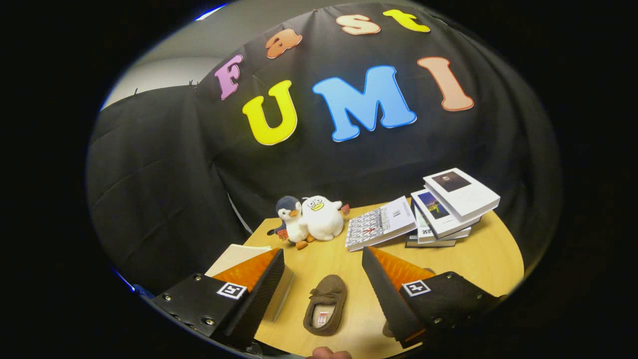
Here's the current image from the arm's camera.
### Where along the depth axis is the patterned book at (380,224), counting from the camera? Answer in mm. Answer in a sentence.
In this image, the depth of the patterned book at (380,224) is roughly 511mm.

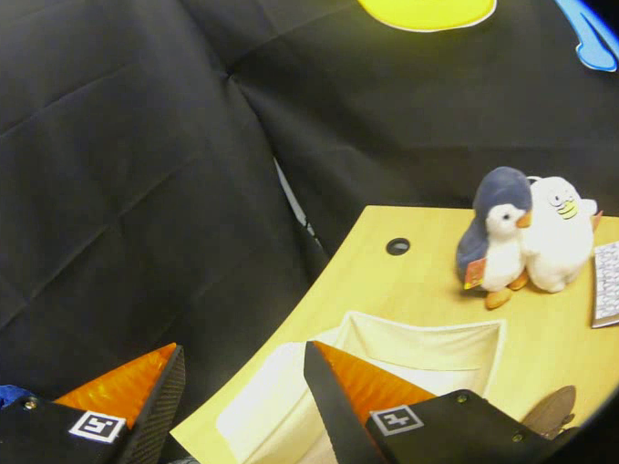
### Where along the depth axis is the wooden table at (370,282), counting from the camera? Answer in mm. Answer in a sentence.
In this image, the depth of the wooden table at (370,282) is roughly 604mm.

